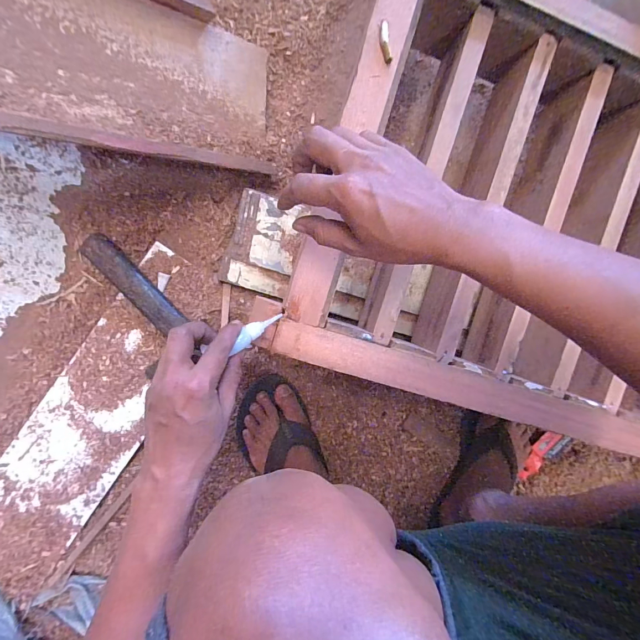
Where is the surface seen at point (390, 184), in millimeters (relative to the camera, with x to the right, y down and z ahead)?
(49, -93, 244)

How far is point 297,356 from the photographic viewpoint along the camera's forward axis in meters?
0.384

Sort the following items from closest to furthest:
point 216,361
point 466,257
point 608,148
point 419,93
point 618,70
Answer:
point 466,257 < point 216,361 < point 618,70 < point 608,148 < point 419,93

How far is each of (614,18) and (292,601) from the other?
0.620 metres

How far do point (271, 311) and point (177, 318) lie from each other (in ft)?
0.580

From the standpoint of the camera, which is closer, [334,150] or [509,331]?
[334,150]

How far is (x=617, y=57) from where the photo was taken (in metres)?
0.418

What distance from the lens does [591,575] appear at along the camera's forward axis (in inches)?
11.10

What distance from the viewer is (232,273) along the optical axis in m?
0.489

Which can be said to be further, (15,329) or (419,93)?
(419,93)

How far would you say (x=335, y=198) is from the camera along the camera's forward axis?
0.244 m

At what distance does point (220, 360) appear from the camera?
0.316 meters

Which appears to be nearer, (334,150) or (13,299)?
(334,150)

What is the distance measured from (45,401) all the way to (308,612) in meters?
0.551

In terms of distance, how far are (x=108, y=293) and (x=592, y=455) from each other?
854mm

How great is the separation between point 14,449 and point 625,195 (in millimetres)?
888

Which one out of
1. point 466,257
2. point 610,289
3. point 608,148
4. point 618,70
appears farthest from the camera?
point 608,148

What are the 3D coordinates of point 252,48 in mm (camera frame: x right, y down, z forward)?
(-89, -358, 466)

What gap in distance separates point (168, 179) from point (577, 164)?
546 mm

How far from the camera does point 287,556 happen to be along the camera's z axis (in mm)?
123

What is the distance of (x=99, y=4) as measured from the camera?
0.360m

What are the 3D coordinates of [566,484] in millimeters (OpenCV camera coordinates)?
(430, 286, 615)

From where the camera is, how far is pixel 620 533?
0.941 ft
